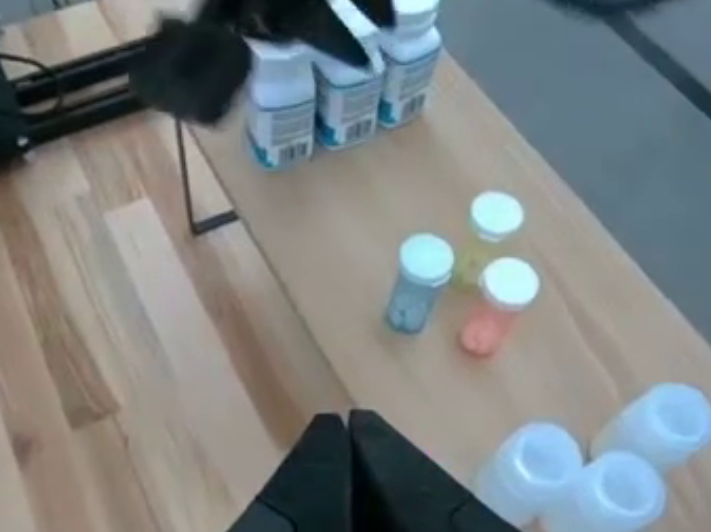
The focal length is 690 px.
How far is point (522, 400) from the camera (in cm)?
36.9
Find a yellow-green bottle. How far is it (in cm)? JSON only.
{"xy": [496, 210], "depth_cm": 35.3}
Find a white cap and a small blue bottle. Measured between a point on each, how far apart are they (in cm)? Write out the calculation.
White cap: pixel (509, 279), depth ≈ 33.2 cm
Small blue bottle: pixel (425, 252), depth ≈ 34.2 cm
Difference in the image plane ≈ 4.2 cm
Depth difference = 34.2 - 33.2 = 1.0 cm
Distance = √(difference in the image plane² + depth difference²) = √(4.2² + 1.0²) = 4.3 cm
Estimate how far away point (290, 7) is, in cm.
29.0
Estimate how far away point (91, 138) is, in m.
0.664
